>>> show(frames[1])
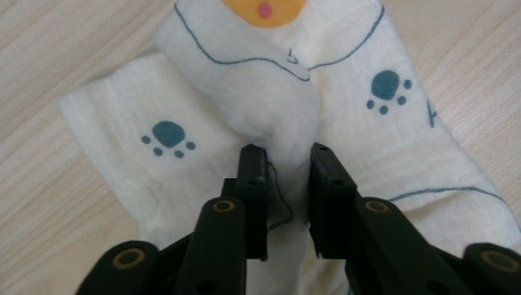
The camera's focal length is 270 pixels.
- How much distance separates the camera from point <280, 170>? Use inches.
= 3.6
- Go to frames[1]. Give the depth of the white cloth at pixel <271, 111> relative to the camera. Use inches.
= 3.5
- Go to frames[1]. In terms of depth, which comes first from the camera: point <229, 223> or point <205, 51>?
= point <229, 223>
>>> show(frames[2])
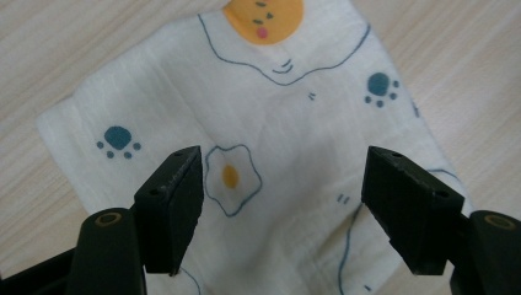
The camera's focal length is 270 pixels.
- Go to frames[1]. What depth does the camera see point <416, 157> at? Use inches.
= 3.6
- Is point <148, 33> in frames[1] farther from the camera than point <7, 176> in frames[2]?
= no
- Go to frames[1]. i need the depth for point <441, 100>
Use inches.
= 4.3
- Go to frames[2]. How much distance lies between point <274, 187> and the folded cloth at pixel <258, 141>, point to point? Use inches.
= 1.0
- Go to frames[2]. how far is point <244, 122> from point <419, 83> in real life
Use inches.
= 3.6
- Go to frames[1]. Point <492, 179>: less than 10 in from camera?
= yes
